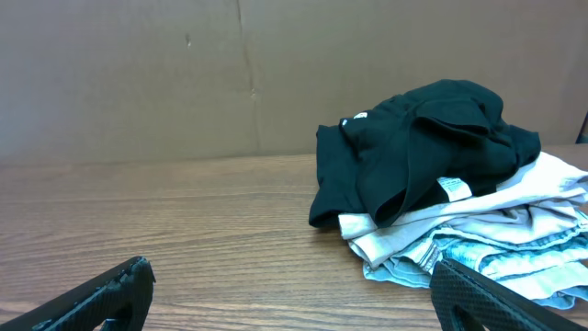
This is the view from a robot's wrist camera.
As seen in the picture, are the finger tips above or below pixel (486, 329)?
above
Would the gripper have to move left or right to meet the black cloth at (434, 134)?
right
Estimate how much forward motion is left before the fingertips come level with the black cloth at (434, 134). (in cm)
roughly 21.2 centimeters
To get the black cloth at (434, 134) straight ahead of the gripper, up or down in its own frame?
down
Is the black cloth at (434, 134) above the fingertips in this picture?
yes
